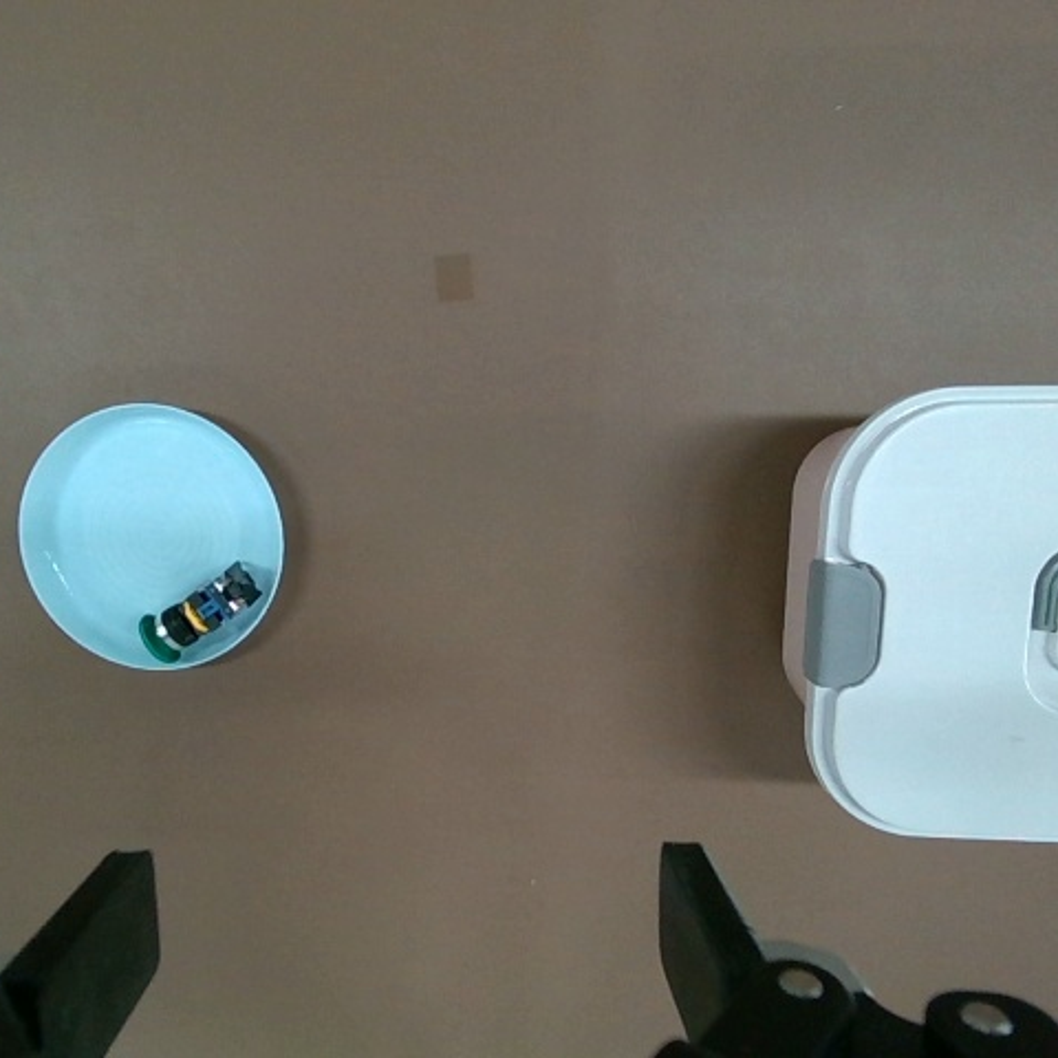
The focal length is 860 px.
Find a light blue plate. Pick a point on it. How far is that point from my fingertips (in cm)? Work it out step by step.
Where the fingertips would meet: at (414, 861), depth: about 16.4 cm
Light blue plate: at (144, 497), depth: about 59.7 cm
Forward = object depth - fingertip depth = 59.7 - 16.4 = 43.3 cm
Right of the fingertips: about -21.6 cm
Down from the fingertips: about -9.1 cm
Straight-line distance = sqrt(forward^2 + right^2 + down^2) = sqrt(43.3^2 + (-21.6)^2 + (-9.1)^2) = 49.2 cm
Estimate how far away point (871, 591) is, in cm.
43.2
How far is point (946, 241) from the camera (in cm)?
54.6
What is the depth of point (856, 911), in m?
0.619
